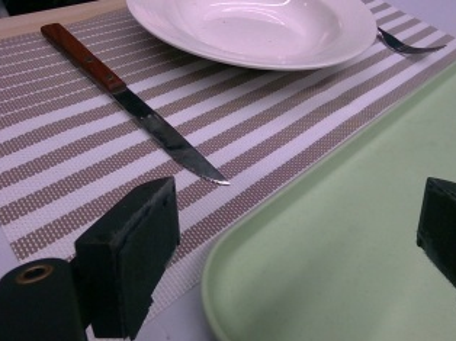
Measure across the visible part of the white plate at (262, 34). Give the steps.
Actual size ≈ 17.1 cm
Edge pixels: (156, 34), (375, 34)
Size in pixels = 375 - 156 = 219 px
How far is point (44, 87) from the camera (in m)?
0.213
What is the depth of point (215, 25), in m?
0.285
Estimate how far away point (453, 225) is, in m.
0.082
